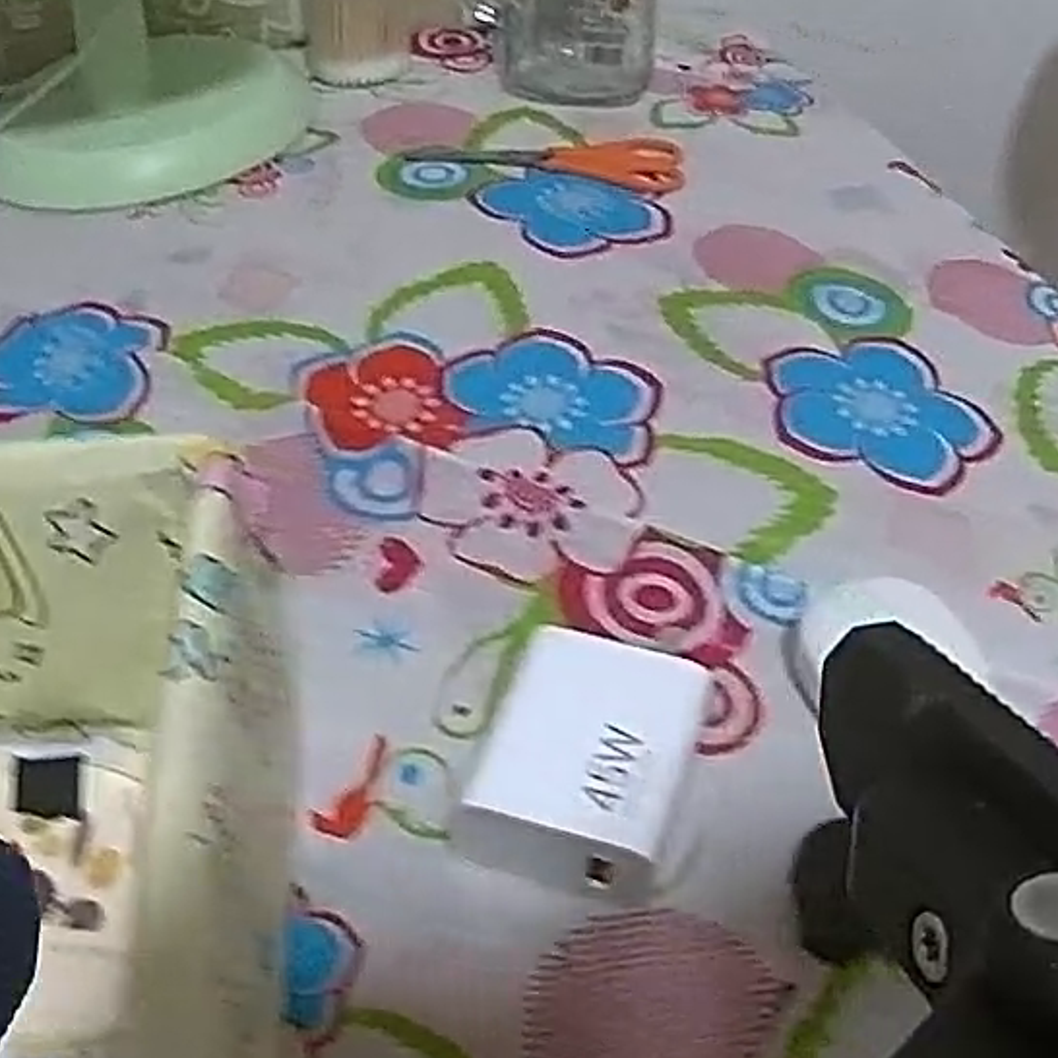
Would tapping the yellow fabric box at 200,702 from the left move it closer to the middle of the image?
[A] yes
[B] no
[A] yes
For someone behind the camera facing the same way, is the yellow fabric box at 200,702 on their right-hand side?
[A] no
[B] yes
[A] no
